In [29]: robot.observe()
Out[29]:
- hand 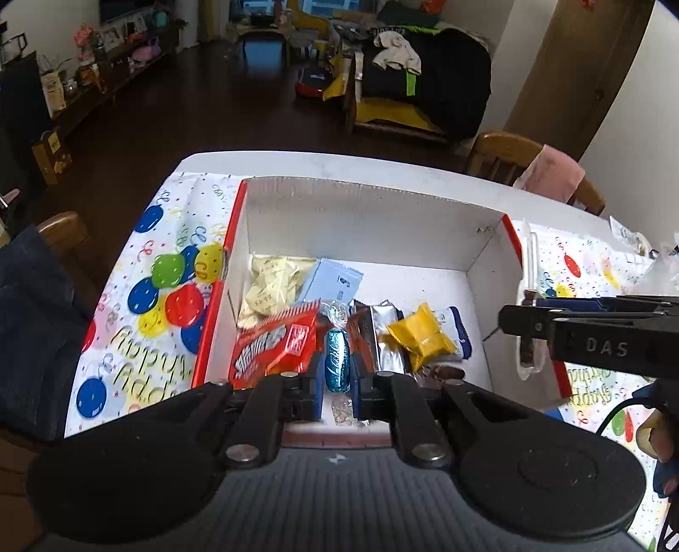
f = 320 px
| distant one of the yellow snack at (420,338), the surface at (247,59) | surface at (247,59) |
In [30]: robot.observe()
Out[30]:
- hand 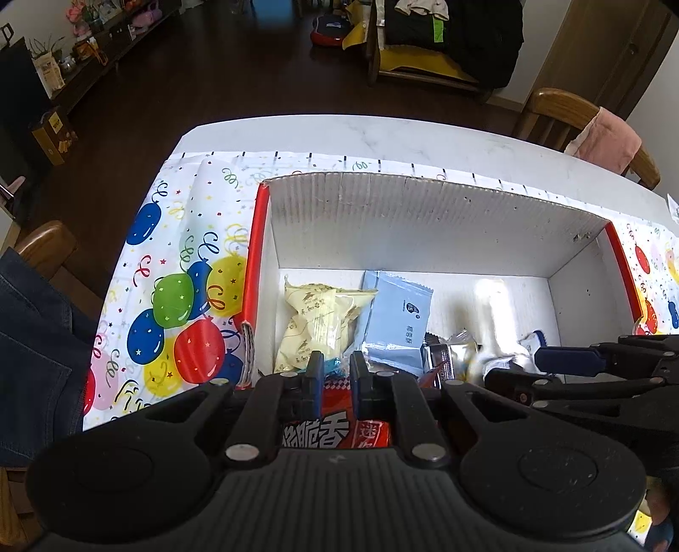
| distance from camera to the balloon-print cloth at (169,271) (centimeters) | 26.2 |
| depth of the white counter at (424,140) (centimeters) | 36.1 |
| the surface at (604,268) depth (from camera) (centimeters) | 19.8 |
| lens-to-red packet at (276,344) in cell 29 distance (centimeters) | 23.1 |
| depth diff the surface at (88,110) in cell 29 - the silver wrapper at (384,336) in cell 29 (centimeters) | 133.5 |
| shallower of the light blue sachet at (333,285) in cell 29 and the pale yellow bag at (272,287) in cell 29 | pale yellow bag |
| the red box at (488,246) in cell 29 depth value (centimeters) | 34.2 |
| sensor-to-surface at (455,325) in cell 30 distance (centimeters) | 25.8 |
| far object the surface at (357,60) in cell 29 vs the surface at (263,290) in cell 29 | surface at (357,60) in cell 29 |
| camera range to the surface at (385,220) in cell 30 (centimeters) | 21.5 |
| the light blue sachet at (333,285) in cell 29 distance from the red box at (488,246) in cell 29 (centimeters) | 18.8 |
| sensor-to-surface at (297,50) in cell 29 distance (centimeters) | 301.5 |
